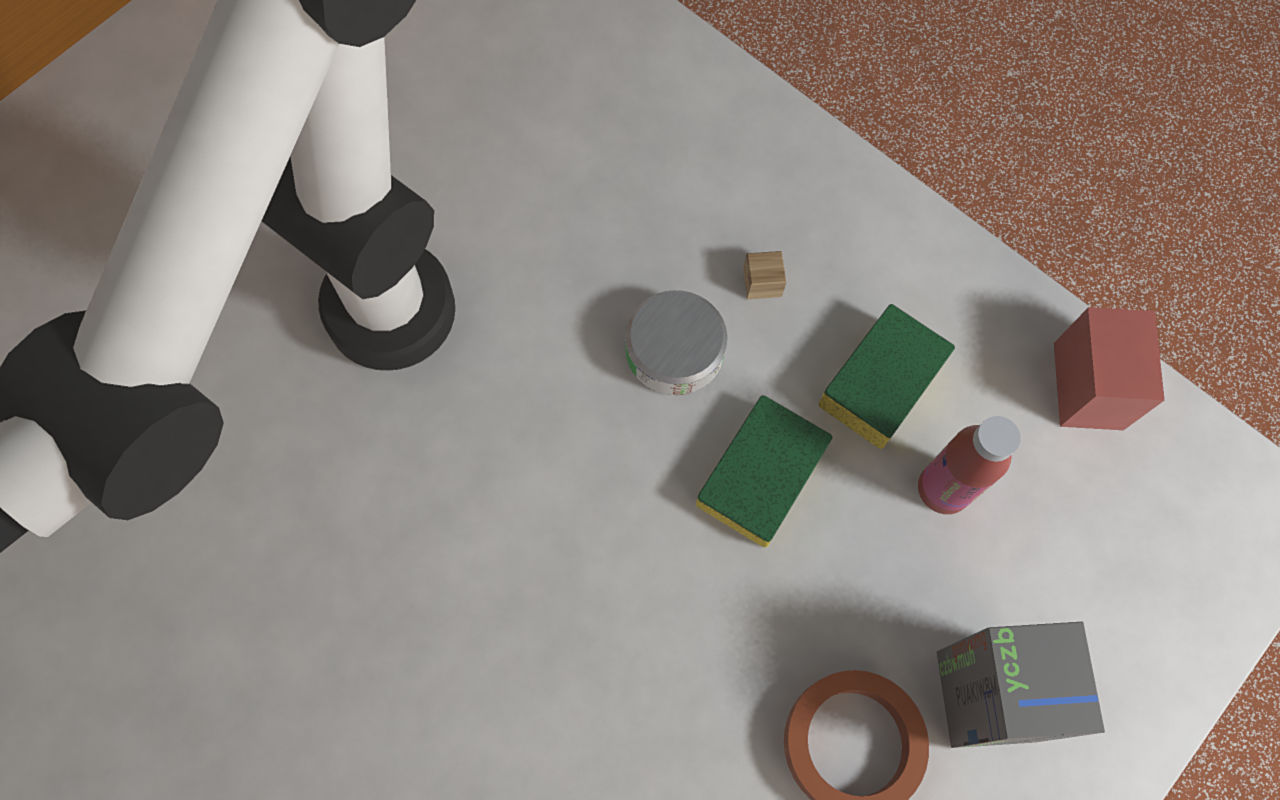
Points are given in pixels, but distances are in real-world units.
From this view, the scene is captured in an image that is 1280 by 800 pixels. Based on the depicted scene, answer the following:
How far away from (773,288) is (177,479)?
0.511m

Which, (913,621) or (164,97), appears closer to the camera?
(913,621)

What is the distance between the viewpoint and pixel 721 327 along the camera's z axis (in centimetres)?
93.6

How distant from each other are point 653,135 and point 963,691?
1.817ft

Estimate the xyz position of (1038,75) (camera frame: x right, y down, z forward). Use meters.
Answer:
(0.731, -0.596, 2.062)

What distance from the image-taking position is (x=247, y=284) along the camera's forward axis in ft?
3.212

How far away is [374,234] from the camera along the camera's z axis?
0.764 metres

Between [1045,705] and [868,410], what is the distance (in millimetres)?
269

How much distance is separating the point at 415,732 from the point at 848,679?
33.2cm

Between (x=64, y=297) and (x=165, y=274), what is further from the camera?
(x=64, y=297)

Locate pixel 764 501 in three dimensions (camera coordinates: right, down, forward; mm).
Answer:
(99, 81, 895)

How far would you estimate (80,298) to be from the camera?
971 mm

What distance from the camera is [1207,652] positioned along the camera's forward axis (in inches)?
35.00

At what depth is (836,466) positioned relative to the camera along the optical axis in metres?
0.934

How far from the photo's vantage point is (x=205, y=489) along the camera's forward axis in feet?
3.007

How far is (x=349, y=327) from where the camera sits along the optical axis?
0.929 meters

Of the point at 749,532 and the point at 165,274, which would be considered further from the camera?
the point at 749,532
